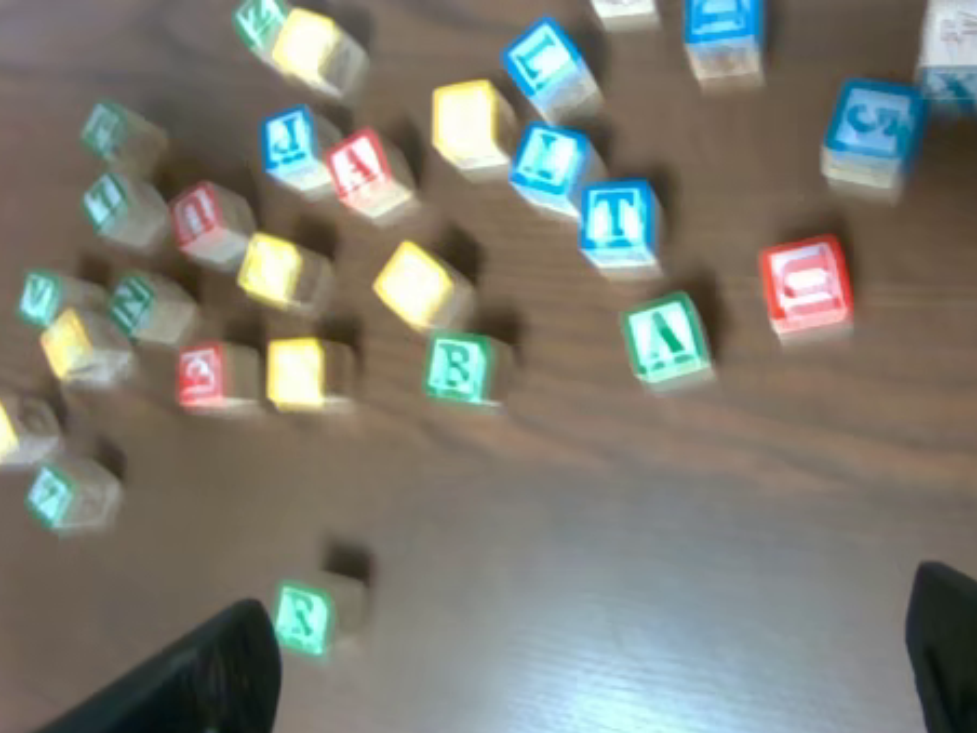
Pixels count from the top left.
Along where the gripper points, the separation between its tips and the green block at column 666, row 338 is 19.9 centimeters.
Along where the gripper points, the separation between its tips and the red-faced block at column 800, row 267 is 19.8 centimeters.
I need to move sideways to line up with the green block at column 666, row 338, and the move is 3.8 centimeters to the right.
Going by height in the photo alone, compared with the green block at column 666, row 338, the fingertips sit lower.
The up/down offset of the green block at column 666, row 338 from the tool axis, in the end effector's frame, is 3.1 centimeters down.
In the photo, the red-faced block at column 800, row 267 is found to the right of the gripper.
